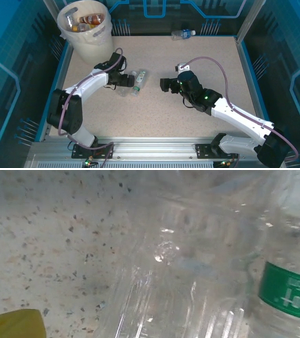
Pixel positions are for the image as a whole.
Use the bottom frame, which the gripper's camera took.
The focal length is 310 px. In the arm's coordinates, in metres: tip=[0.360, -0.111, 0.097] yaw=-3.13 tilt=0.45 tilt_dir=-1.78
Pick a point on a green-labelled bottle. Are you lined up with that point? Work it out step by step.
Green-labelled bottle: at (297, 297)
Spot straight below the gripper: (165, 270)
Gap right in the picture ≈ 0.056 m
Gap up in the picture ≈ -0.004 m
Picture right, in the arm's axes = (cos(yaw), sin(yaw)) = (cos(-3.13), sin(-3.13)) = (-1.000, -0.012)
Picture up, in the arm's axes = (-sin(yaw), cos(yaw)) = (0.012, -1.000)
Move = gap right × picture right + gap up × picture up = 0.056 × (-1.000, -0.012) + (-0.004) × (0.012, -1.000) = (-0.056, 0.003) m
Goal = tip + move = (0.360, -0.111) + (-0.056, 0.003) = (0.304, -0.108) m
Length of the move = √((-0.056)² + 0.003²) = 0.056 m
Lined up (within 0.02 m)? 0.056 ≥ 0.02, so no
